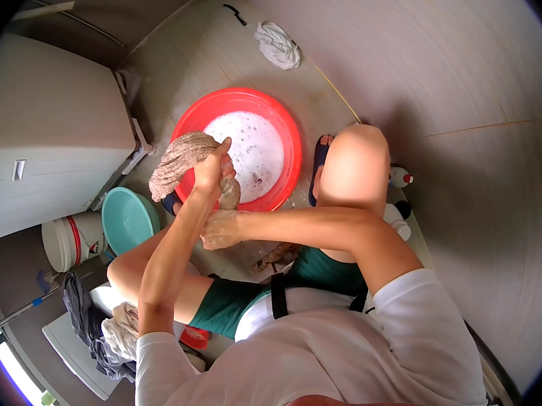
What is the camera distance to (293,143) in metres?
0.625

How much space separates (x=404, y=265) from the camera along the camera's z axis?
196mm

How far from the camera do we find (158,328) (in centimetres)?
23.3

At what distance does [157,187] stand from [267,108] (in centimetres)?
44.0

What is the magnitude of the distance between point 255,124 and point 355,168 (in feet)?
1.776

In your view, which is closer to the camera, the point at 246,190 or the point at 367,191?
the point at 367,191

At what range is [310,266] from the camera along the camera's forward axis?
42.8cm

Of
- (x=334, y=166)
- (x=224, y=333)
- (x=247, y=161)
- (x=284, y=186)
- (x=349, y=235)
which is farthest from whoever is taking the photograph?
(x=247, y=161)

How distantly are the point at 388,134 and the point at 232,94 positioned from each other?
52.2 centimetres

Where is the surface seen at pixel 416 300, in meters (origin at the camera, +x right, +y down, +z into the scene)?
(0.141, 0.097, 0.149)

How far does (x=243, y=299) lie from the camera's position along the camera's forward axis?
1.596 ft

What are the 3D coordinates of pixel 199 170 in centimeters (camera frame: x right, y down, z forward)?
(-12.5, -5.7, 34.5)

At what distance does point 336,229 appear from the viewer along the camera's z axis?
10.57 inches

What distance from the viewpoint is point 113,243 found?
2.791 feet

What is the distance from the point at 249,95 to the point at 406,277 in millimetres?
639

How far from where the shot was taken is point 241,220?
0.374m

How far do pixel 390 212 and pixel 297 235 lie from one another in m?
0.403

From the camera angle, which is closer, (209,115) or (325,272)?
(325,272)

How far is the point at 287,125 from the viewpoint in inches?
24.19

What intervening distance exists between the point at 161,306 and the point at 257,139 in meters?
0.621

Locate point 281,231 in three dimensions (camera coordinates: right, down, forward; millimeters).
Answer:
(16, 45, 325)

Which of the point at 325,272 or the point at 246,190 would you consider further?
the point at 246,190

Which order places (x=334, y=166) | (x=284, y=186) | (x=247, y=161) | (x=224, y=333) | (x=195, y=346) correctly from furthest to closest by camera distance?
1. (x=195, y=346)
2. (x=247, y=161)
3. (x=284, y=186)
4. (x=224, y=333)
5. (x=334, y=166)
